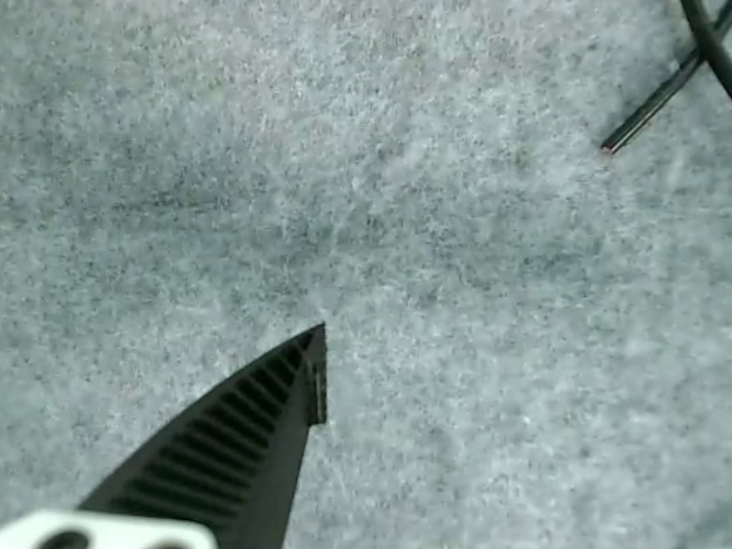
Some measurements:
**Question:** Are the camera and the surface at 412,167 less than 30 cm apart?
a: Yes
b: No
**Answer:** a

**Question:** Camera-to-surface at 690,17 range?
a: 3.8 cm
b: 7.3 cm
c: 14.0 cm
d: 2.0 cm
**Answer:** c

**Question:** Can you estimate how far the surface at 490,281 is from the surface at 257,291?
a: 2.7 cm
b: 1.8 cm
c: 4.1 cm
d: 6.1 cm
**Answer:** d

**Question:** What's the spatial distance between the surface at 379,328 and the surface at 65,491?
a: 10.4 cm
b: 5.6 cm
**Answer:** a

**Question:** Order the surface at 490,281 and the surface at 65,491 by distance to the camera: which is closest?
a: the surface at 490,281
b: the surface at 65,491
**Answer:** a

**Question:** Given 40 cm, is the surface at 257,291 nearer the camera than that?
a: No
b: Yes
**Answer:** b

